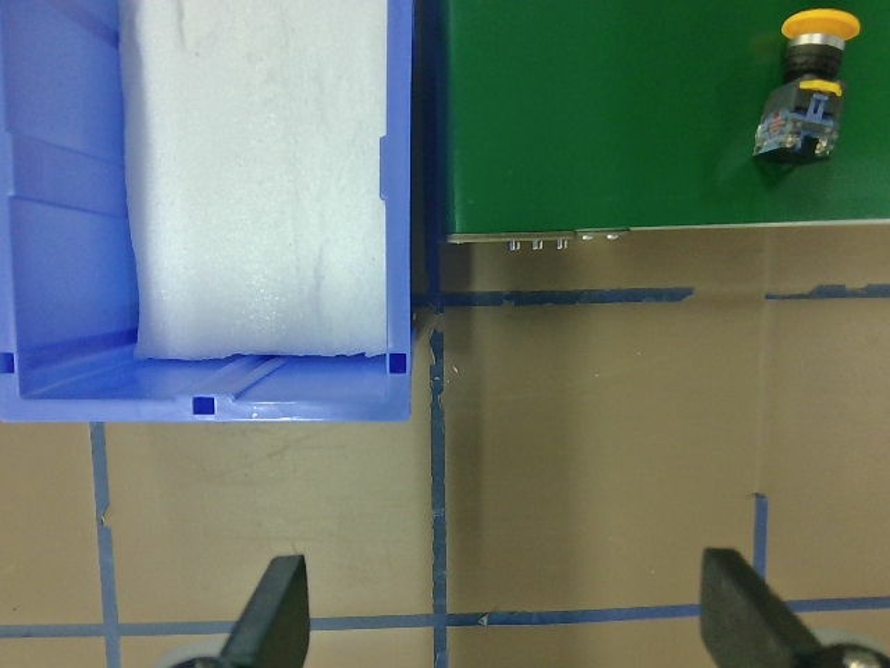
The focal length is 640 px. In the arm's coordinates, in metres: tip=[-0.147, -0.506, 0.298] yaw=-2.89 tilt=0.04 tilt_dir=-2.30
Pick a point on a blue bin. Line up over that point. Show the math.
Blue bin: at (70, 302)
Going straight down, the gripper lands at: (454, 379)
Offset right in the picture ≈ -0.214 m
Offset up in the picture ≈ 0.064 m
Picture right, in the arm's axes = (cos(yaw), sin(yaw)) = (cos(-2.89), sin(-2.89)) = (-0.969, -0.249)
Picture up, in the arm's axes = (-sin(yaw), cos(yaw)) = (0.249, -0.969)
Move = offset right × picture right + offset up × picture up = -0.214 × (-0.969, -0.249) + 0.064 × (0.249, -0.969) = (0.223, -0.009) m
New position = tip + move = (-0.147, -0.506) + (0.223, -0.009) = (0.076, -0.515) m
Length of the move = √(0.223² + (-0.009)²) = 0.223 m
Lined up before moving (within 0.02 m)? 0.223 ≥ 0.02, so no
